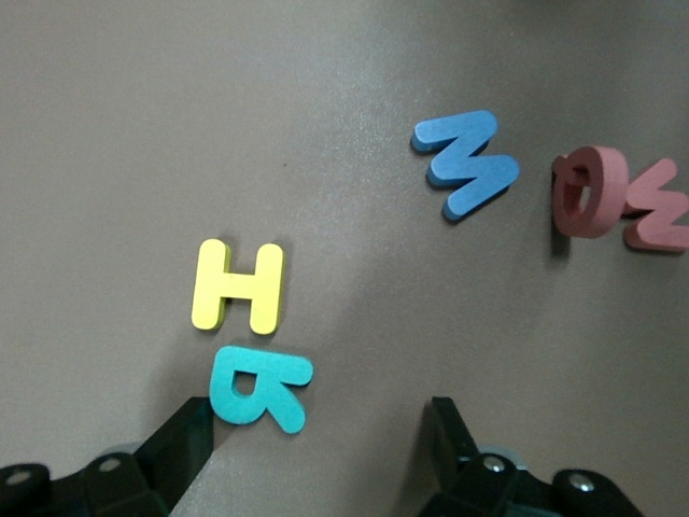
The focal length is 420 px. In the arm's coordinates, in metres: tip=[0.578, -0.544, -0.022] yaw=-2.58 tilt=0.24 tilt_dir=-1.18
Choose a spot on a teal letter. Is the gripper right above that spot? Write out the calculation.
Teal letter: at (257, 387)
Going straight down, the gripper lands at: (321, 421)
Offset right in the image ≈ -0.021 m
Offset up in the image ≈ 0.017 m
Image right, in the arm's axes = (cos(yaw), sin(yaw)) = (cos(-2.58), sin(-2.58)) = (-0.846, -0.533)
Image up, in the arm's axes = (-sin(yaw), cos(yaw)) = (0.533, -0.846)
Move = offset right × image right + offset up × image up = -0.021 × (-0.846, -0.533) + 0.017 × (0.533, -0.846) = (0.027, -0.003) m
Goal = tip + move = (0.578, -0.544) + (0.027, -0.003) = (0.605, -0.547) m
Length of the move = √(0.027² + (-0.003)²) = 0.027 m
Lined up (within 0.02 m)? 0.027 ≥ 0.02, so no
